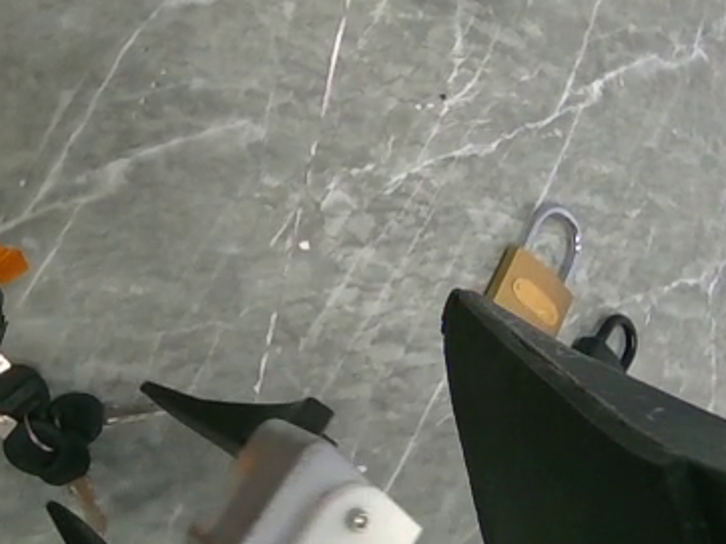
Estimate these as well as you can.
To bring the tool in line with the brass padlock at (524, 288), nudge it right.
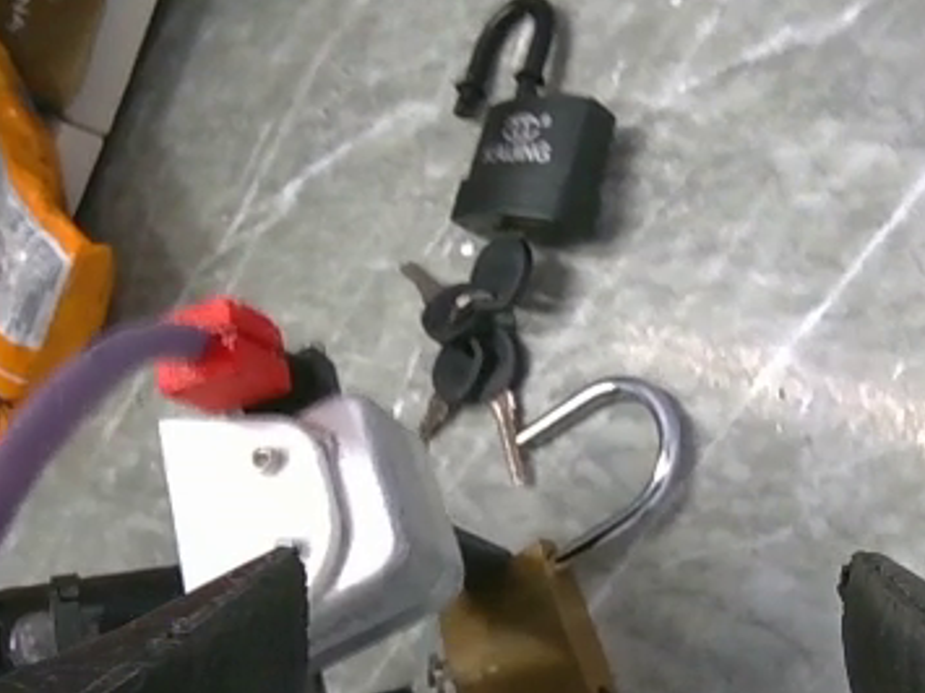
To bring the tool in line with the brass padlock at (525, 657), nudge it left.
